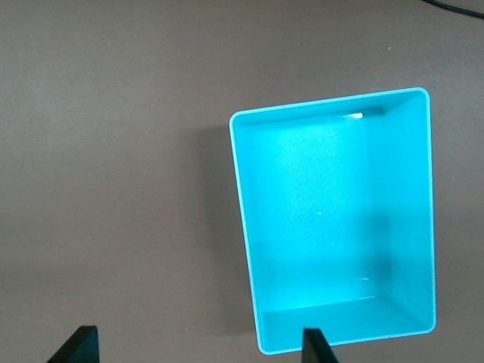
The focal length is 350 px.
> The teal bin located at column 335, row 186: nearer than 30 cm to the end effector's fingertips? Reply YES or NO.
NO
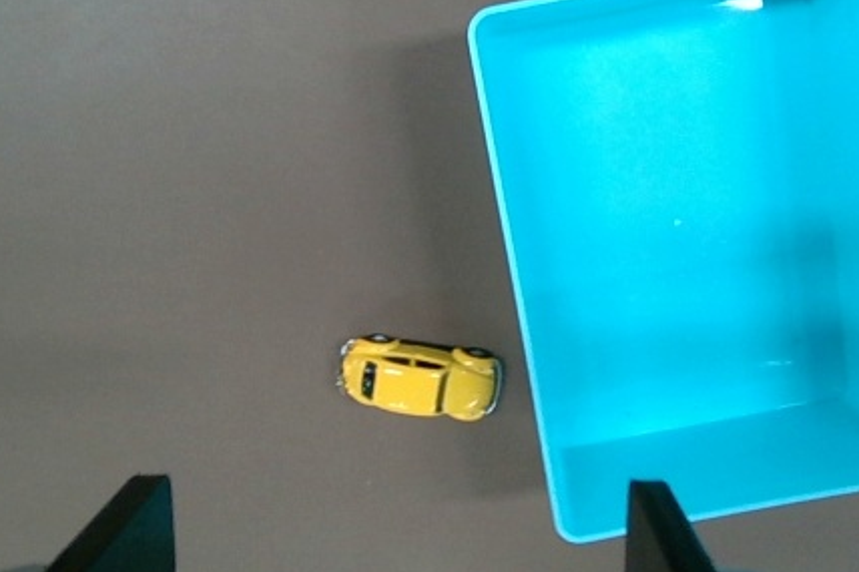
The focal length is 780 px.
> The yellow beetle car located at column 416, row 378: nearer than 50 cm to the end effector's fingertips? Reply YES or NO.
YES
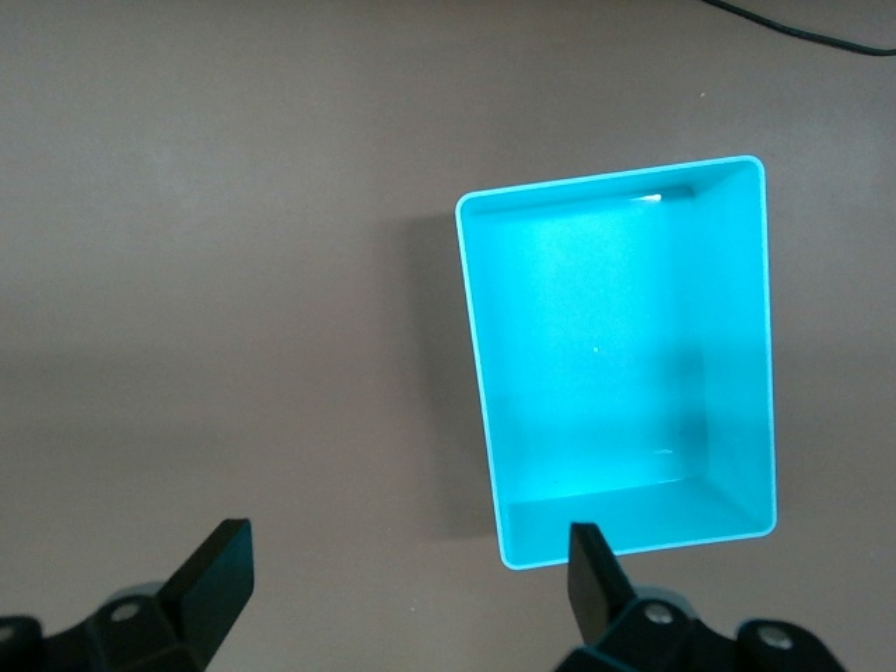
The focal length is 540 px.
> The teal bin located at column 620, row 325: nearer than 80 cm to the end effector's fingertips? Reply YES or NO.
YES
